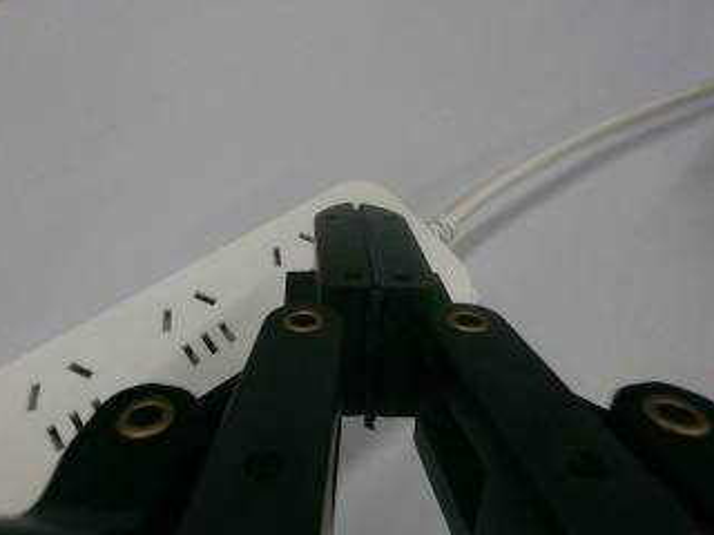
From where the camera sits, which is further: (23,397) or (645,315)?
(645,315)

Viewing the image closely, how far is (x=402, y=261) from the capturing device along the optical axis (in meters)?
0.092

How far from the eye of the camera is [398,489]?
16.2 centimetres

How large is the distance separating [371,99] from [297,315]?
214 millimetres

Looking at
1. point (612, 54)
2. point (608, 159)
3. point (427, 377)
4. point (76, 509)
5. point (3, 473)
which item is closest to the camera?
point (76, 509)

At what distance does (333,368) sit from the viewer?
0.221 feet

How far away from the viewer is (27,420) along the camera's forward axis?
127 mm

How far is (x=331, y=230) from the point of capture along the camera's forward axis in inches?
4.02

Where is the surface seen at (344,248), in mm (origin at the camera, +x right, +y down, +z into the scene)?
(-3, -4, 96)

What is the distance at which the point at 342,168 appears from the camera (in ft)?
0.777

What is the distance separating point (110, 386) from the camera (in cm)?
13.5

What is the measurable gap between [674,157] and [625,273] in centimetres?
9.2

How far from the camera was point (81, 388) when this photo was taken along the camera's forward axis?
0.438 feet

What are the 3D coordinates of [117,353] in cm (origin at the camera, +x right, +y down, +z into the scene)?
(-7.2, 2.6, 14.0)

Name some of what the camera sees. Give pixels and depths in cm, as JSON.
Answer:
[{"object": "strip", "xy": [126, 368], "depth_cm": 13.8}]

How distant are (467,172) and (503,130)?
0.135ft

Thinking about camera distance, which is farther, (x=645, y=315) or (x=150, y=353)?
(x=645, y=315)

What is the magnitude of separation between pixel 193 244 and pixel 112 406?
0.149 m
